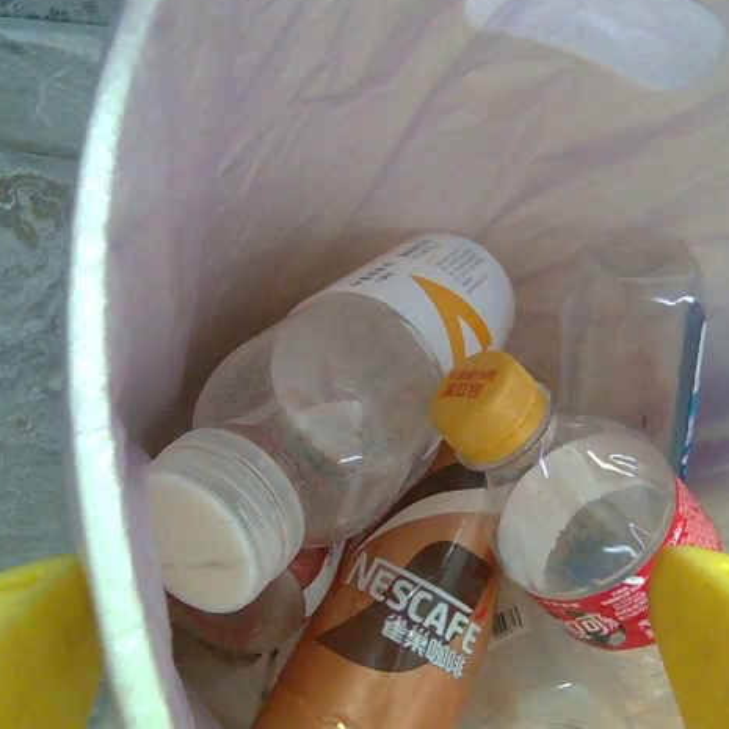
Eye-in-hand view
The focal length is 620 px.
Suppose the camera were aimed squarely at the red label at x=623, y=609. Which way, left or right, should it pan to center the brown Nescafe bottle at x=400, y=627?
left

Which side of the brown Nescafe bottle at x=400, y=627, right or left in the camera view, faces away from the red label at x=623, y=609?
left

